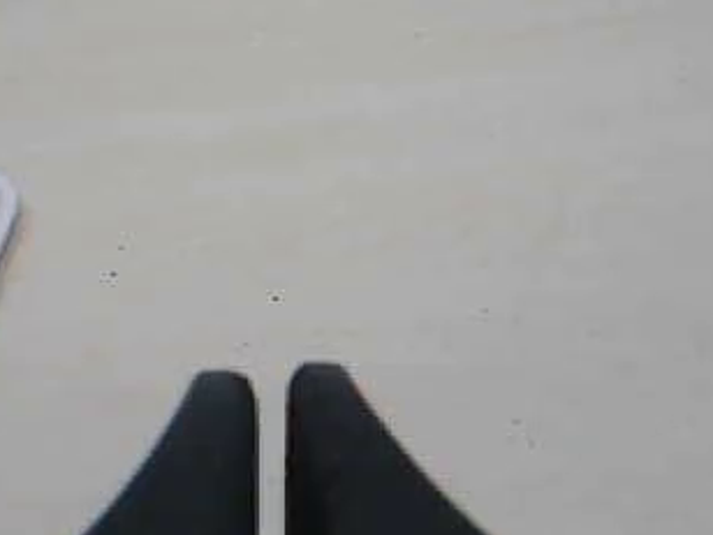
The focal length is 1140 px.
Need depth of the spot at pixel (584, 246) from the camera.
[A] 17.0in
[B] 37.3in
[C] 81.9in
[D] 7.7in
A
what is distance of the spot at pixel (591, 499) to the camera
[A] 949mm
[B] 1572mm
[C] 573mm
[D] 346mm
D
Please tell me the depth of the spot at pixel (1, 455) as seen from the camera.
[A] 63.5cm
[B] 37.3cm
B
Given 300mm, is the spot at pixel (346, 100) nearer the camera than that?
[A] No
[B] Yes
A
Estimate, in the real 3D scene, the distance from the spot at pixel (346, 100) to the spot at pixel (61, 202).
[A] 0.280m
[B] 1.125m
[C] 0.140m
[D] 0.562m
C
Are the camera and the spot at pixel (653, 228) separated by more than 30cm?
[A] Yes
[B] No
A
